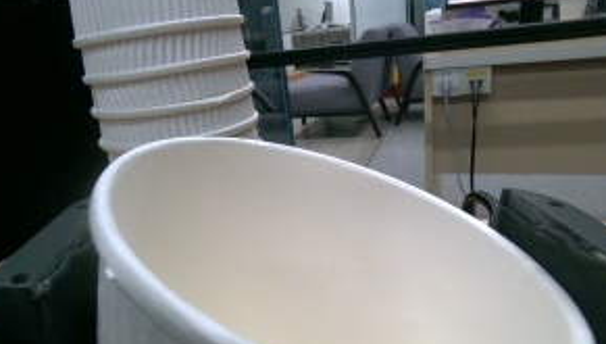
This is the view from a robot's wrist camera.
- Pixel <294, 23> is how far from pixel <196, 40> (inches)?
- 197.3in
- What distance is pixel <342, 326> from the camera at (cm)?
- 9.6cm
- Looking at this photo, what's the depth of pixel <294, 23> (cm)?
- 495.5cm
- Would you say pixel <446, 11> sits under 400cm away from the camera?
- yes
